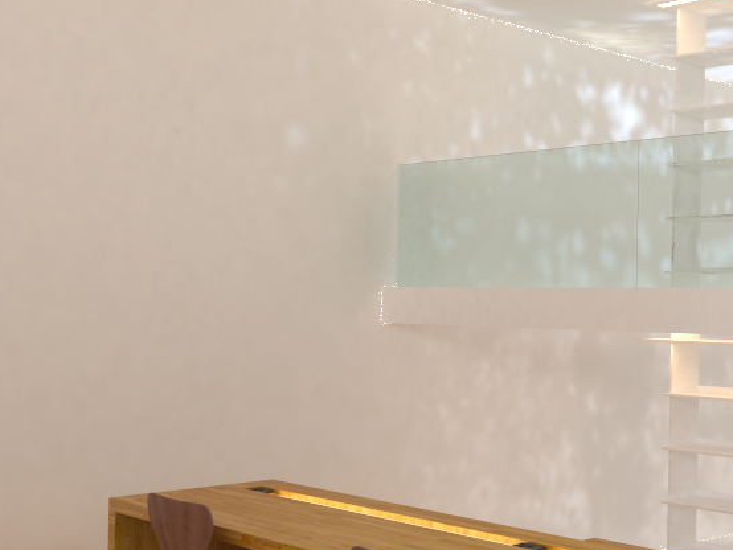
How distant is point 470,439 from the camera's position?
7794mm

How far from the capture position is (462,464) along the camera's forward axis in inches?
305

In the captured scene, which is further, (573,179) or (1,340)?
(573,179)

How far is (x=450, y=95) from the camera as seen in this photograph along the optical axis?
25.2 ft

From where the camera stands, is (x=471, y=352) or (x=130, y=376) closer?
(x=130, y=376)

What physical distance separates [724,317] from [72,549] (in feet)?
11.1

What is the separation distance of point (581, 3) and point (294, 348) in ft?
9.43

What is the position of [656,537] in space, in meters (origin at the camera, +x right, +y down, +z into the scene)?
(2.32, 2.10, 9.20)

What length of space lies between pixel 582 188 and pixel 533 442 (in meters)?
2.57

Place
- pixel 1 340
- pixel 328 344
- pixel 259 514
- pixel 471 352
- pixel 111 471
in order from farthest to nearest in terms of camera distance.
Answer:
1. pixel 471 352
2. pixel 328 344
3. pixel 111 471
4. pixel 1 340
5. pixel 259 514

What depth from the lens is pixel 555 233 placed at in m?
6.39

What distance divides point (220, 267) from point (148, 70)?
3.64 ft

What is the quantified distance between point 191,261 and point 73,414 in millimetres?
1029

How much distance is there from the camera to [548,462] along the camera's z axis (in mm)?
8323

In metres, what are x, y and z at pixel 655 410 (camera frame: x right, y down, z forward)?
(2.30, 1.08, 9.19)

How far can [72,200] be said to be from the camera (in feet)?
19.5

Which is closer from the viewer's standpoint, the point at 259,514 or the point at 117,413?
the point at 259,514

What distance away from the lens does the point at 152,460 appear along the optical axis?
245 inches

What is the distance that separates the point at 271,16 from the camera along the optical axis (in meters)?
6.74

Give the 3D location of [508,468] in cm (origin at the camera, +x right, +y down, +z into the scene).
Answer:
(98, 134, 805)

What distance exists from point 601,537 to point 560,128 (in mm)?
3079

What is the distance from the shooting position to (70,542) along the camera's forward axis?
591cm

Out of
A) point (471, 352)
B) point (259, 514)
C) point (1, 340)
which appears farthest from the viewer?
point (471, 352)
